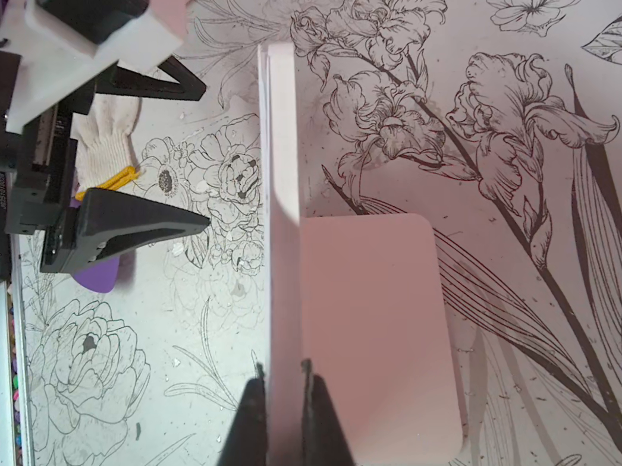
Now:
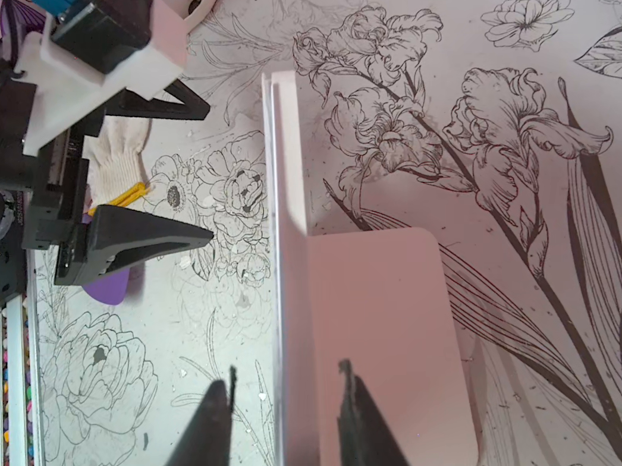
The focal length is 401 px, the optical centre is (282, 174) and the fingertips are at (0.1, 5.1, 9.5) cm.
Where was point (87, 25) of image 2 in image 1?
out of view
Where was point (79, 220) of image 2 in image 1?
[67, 204]
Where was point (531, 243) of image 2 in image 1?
[535, 234]
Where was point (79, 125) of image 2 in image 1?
[68, 100]
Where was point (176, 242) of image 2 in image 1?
[170, 229]
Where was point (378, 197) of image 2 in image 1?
[378, 184]
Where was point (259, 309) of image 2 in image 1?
[255, 298]
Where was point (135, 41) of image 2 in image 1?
[131, 7]
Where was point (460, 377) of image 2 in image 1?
[449, 369]
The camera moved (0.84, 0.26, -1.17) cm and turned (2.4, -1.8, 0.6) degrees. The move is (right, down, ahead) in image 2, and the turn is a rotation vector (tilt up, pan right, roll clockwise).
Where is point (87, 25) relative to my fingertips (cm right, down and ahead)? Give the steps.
Same point in image 1: out of view, so can't triangulate
Depth by eye: about 15.4 cm
Right of the camera: about -7.5 cm
Down from the camera: about -5.3 cm
Offset = (right, down, depth) - fingertips = (-7.5, -5.3, 15.4) - (0.1, 5.1, 9.5) = (-7.6, -10.4, 5.9) cm
Would the fingertips close on that exact spot? no
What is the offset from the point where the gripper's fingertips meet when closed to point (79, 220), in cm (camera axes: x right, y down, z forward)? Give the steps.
Same point in image 1: (67, 204)
Lens distortion: small
With the camera's turn undone = (67, 204) rotated by (-2.4, 1.8, -0.6) degrees = (83, 222)
Parallax in x = 83 - 79 = 4 px, too small to triangulate
Depth by eye: about 23.0 cm
Right of the camera = (x - centre x) * depth / focal length = (79 - 282) * 23.0 / 401 = -11.6 cm
Down from the camera = (y - centre y) * depth / focal length = (220 - 174) * 23.0 / 401 = 2.6 cm
Offset = (right, down, depth) - fingertips = (-11.6, 2.6, 23.0) - (0.1, 5.1, 9.5) = (-11.7, -2.5, 13.5) cm
Would the fingertips close on that exact spot? no
